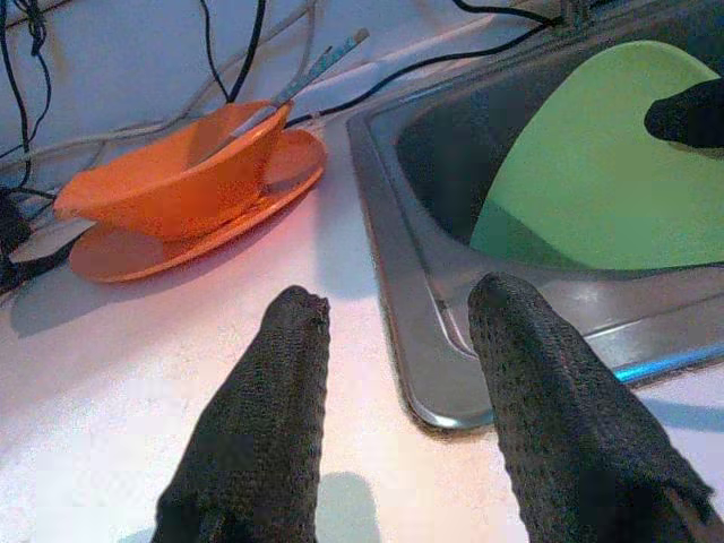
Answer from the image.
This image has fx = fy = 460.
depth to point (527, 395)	7.1 cm
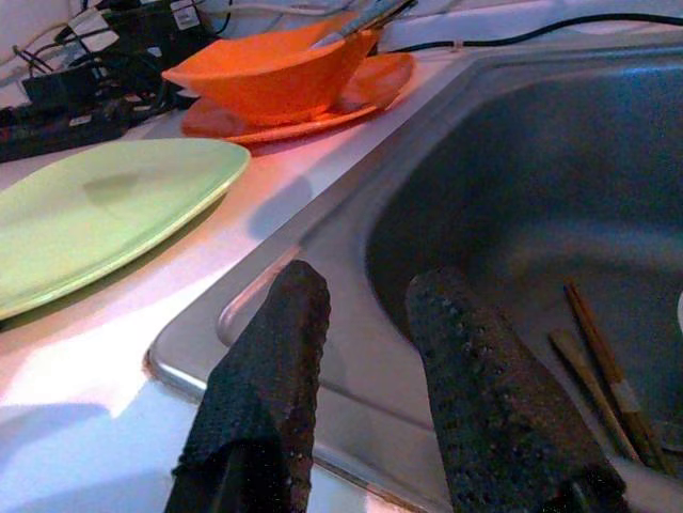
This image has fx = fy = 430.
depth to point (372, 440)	11.0 cm
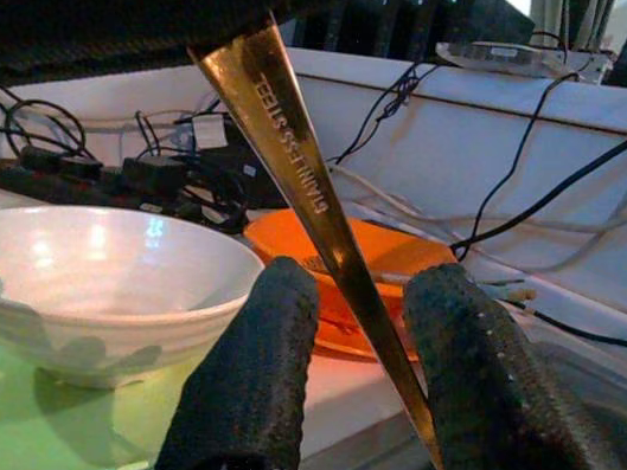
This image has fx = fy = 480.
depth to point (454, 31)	58.7 cm
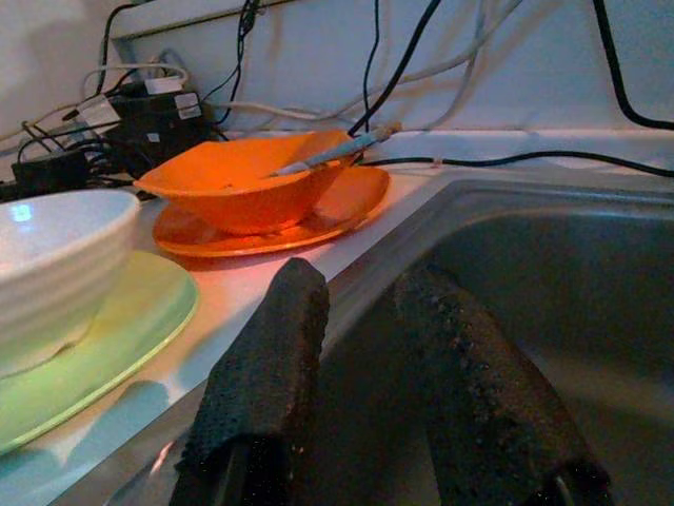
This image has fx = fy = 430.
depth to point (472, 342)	6.9 cm
